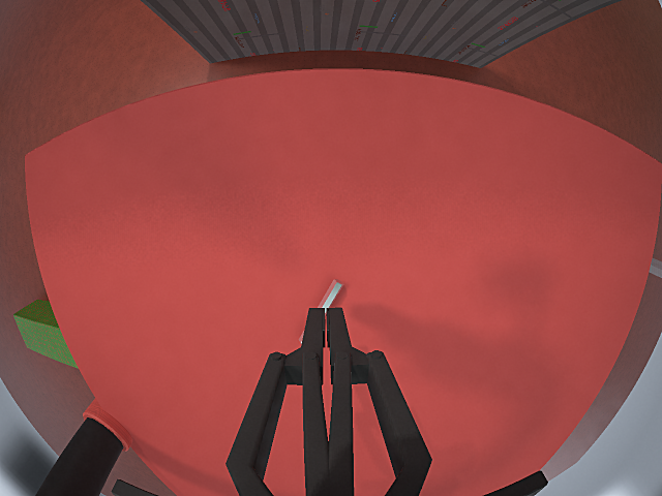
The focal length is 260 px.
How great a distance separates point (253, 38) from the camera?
0.545 m

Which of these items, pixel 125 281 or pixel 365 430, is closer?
pixel 125 281

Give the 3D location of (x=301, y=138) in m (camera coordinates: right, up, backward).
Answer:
(-0.019, 0.070, -0.160)

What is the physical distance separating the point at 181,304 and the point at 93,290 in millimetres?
110

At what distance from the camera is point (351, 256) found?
182 millimetres

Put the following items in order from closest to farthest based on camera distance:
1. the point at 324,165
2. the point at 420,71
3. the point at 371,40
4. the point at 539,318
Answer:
the point at 324,165
the point at 539,318
the point at 371,40
the point at 420,71

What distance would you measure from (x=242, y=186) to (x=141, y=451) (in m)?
0.454

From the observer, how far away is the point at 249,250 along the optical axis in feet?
0.583

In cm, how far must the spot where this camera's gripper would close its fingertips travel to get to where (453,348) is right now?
13.5

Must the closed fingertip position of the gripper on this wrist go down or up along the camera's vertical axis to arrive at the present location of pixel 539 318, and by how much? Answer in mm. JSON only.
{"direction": "down", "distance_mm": 33}

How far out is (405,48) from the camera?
0.624m

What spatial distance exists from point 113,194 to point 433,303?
0.274 metres

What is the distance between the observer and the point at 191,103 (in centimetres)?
14.8

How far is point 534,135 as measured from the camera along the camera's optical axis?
16.1cm

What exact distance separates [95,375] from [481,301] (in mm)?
441

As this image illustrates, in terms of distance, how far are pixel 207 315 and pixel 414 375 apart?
0.616ft

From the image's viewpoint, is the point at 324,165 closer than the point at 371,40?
Yes

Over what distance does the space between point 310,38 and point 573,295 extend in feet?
2.670

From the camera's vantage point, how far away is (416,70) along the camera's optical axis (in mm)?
686

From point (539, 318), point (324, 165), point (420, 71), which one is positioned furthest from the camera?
point (420, 71)

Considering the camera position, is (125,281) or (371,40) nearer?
(125,281)

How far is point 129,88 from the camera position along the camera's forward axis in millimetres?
639

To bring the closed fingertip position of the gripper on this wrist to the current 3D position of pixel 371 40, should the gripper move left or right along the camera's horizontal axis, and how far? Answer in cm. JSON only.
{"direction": "right", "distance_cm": 12.1}

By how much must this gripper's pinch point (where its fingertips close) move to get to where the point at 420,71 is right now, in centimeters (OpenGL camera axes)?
(29.1, 60.8, -53.1)

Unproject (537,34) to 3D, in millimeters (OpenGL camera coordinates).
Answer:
(530, 549, -368)

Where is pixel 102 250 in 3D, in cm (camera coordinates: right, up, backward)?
(-20.0, -0.2, -17.2)

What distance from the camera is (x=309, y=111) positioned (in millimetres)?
155
